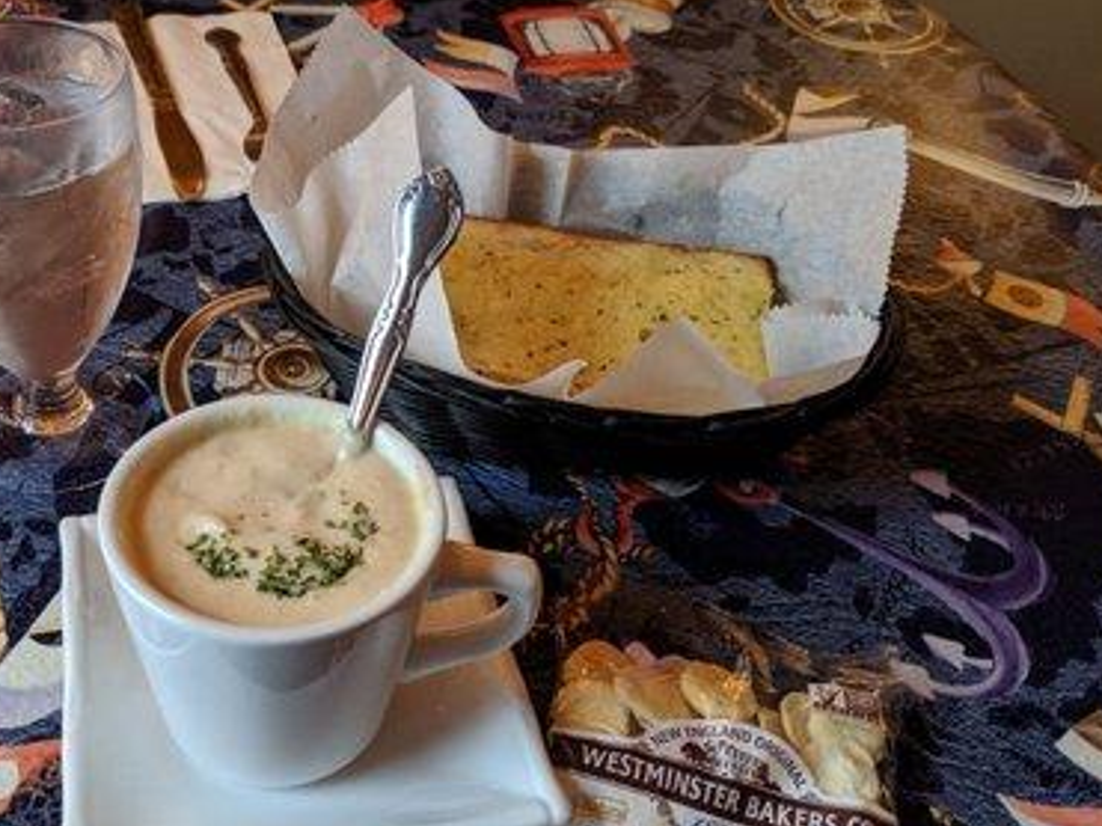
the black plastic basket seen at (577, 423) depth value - 70.7 cm.
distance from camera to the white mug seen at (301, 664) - 57.9 cm.
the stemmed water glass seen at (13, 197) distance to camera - 70.4 cm.
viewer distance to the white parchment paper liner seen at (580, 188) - 84.8 cm.
